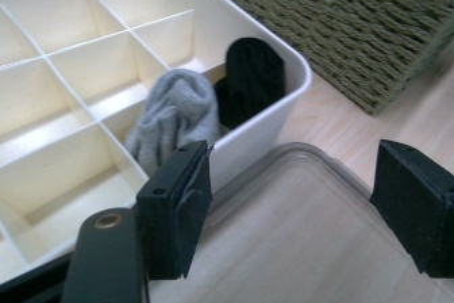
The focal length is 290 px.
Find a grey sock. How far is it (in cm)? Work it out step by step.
Position in the image: (177, 121)
Edge pixels: (124, 142), (214, 94)
Span in the image = sqrt((214 - 124)**2 + (142 - 94)**2) = 102 px
Real span ~ 5.8 cm
Depth = focal length * real span / span in the image = 290 * 5.8 / 102 = 16.5 cm
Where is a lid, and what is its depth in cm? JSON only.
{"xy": [299, 245], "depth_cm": 19.8}
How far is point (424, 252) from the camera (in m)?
0.072
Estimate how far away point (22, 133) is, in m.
0.198
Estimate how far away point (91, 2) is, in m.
0.233
